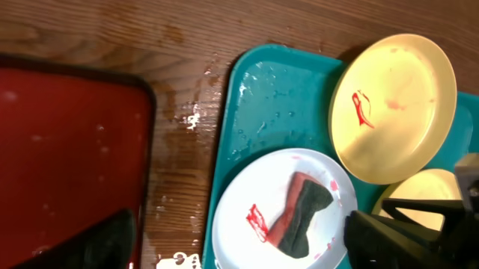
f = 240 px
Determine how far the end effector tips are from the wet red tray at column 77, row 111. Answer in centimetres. 21.8 centimetres
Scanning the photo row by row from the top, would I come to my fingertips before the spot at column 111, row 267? yes
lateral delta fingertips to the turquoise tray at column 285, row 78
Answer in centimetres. right: 5.3 centimetres
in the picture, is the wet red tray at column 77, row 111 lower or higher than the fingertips higher
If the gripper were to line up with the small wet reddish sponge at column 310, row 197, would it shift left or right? right
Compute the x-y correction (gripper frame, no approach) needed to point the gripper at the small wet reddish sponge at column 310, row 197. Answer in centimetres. right: 8.1 centimetres and down: 11.6 centimetres
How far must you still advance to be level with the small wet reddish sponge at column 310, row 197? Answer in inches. 5.9 inches
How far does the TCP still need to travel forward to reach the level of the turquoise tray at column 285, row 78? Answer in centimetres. 21.6 centimetres
